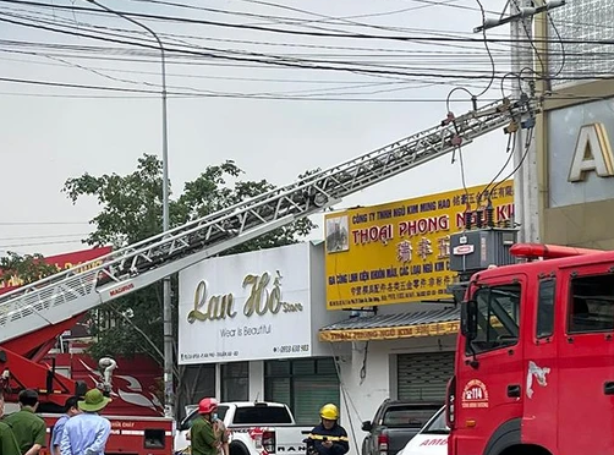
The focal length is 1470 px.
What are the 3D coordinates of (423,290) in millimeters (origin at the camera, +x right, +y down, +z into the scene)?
(2340, 1264, 29473)

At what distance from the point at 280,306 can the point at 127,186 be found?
27.2 ft

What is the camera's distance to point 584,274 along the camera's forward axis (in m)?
13.9

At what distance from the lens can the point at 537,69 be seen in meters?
25.5

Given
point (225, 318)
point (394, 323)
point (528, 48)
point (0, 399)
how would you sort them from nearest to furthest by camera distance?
point (0, 399)
point (528, 48)
point (394, 323)
point (225, 318)

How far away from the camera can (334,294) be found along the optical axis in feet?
104

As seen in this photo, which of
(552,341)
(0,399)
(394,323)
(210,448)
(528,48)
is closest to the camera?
(0,399)

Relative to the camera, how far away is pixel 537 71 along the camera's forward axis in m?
25.2

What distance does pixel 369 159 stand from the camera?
32.5 m

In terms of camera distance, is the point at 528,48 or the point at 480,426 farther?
the point at 528,48

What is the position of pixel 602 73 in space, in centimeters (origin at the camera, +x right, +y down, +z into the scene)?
(491, -255, 2468)

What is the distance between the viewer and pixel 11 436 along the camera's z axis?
11.5 meters

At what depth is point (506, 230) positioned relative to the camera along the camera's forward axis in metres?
23.3

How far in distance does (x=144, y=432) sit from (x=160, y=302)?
14854 millimetres

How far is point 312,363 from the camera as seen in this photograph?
32646mm

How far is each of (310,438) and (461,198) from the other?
30.3 ft

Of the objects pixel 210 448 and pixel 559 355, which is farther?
pixel 210 448

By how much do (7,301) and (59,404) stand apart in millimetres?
5040

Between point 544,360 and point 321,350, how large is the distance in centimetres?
1763

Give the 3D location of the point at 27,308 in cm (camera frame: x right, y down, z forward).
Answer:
(-513, 149, 2677)

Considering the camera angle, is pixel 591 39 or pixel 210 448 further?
pixel 591 39

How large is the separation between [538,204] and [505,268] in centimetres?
1046

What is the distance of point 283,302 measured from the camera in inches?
1288
